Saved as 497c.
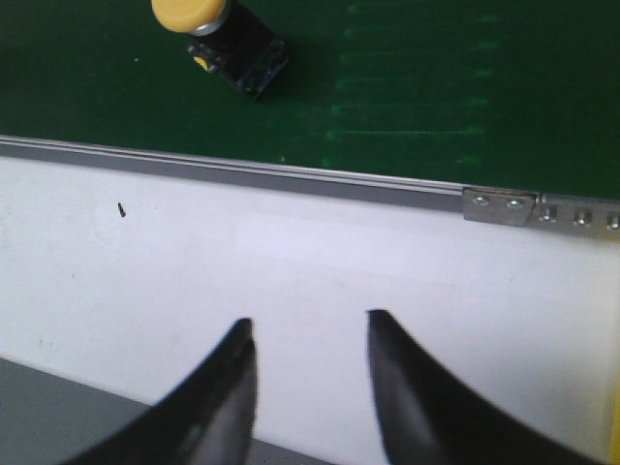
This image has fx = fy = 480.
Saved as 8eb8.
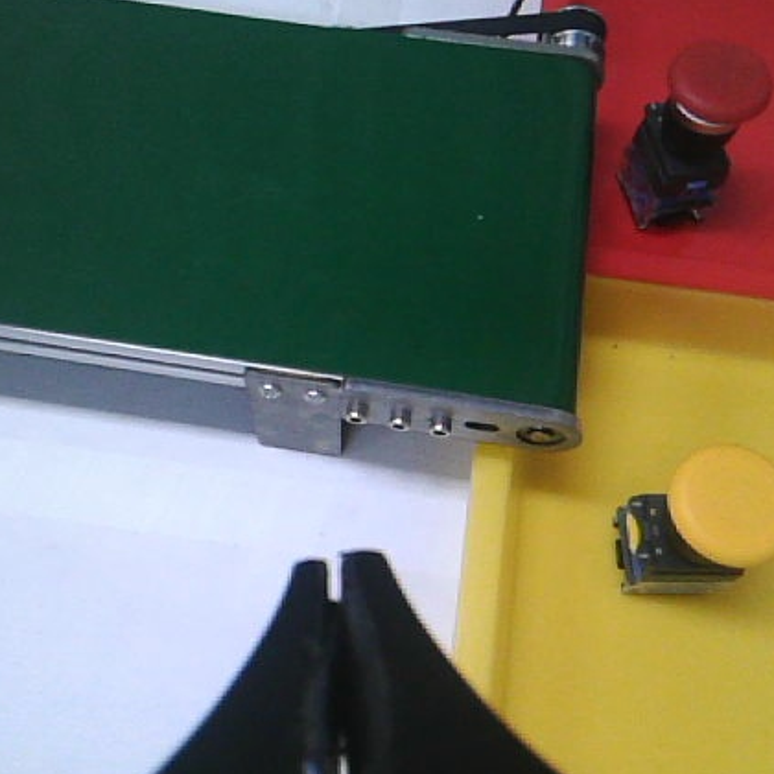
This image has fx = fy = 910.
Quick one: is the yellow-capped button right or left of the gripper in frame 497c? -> left
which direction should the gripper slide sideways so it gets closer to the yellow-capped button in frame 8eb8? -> right
